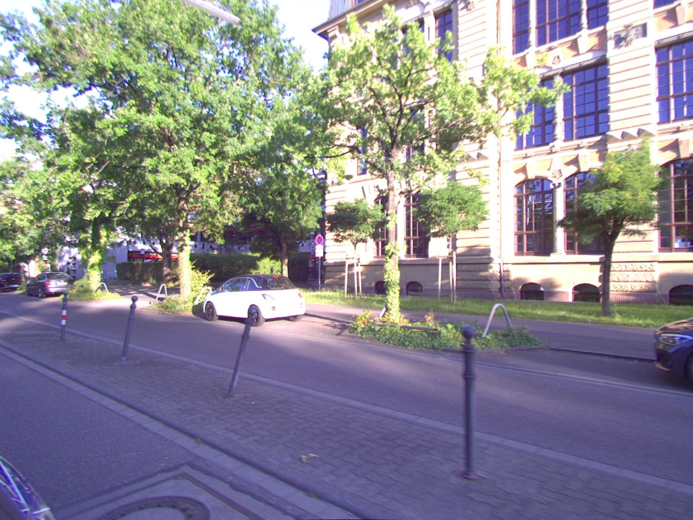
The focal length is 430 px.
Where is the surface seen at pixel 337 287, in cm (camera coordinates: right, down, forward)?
(-57, 161, 2614)

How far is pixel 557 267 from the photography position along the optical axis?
62.3 ft

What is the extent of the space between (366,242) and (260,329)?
9322 millimetres

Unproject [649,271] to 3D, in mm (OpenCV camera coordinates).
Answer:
(11772, 423, 16687)

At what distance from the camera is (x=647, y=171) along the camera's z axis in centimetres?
1199

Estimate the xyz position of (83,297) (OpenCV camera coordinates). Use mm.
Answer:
(-13883, 1919, 22903)

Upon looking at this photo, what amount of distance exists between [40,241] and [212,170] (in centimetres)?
2339

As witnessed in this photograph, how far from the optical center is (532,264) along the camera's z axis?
19.7m

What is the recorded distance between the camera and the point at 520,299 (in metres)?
20.1

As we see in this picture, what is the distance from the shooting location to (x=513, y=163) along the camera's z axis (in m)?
20.5

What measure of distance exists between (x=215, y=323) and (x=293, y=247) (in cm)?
1039

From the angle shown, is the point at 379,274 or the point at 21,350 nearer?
the point at 21,350

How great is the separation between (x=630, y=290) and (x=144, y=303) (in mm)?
21574

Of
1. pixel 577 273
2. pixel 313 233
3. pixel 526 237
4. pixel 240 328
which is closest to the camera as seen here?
pixel 240 328

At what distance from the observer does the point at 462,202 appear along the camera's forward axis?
50.7 feet

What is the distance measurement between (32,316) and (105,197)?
5872 mm

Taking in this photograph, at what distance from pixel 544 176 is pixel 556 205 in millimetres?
3621

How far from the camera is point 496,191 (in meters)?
20.5

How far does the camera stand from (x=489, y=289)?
19903 millimetres

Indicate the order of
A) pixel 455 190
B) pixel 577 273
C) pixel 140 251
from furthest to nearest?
1. pixel 140 251
2. pixel 577 273
3. pixel 455 190

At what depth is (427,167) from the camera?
11.5 metres

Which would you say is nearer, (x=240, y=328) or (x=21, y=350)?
(x=21, y=350)

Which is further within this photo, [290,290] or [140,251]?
[140,251]
